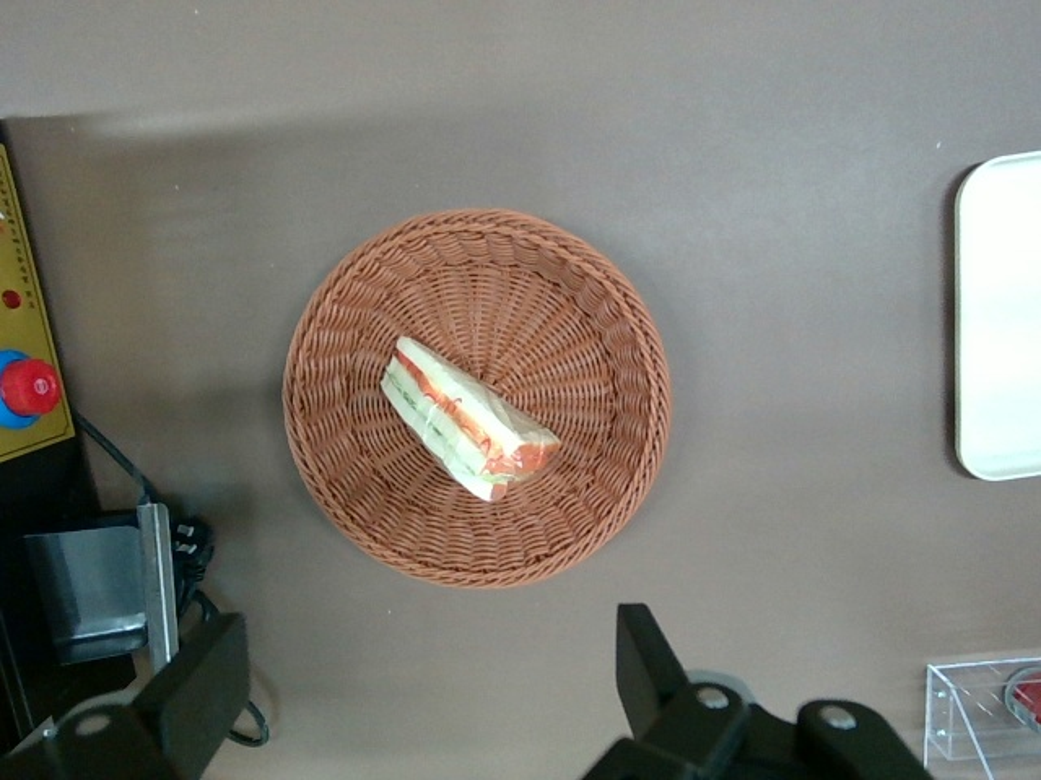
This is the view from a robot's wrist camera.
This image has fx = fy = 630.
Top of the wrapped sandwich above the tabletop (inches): 5.1
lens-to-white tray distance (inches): 20.0
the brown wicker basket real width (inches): 11.5
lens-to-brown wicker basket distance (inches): 19.9
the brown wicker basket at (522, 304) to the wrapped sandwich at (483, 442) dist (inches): 5.4
